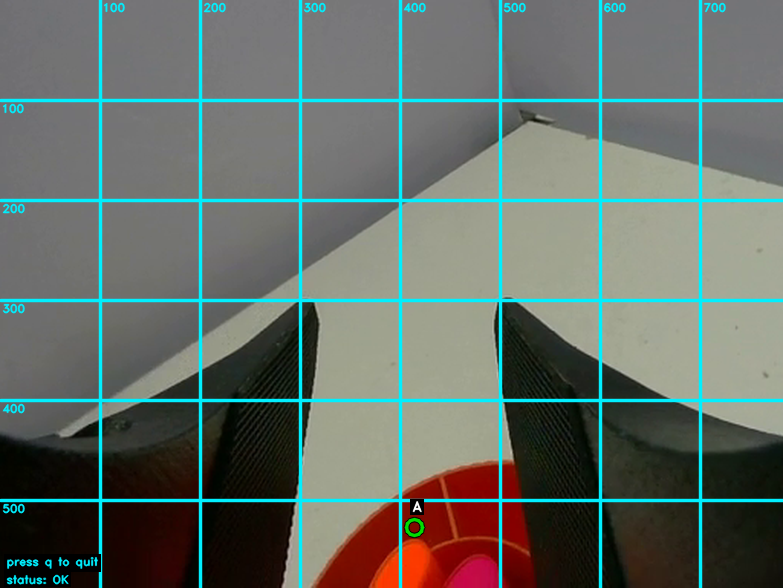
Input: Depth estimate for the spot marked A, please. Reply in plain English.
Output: Approximately 235 mm.
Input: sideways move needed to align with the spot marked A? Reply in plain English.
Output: Just about 3 mm right.
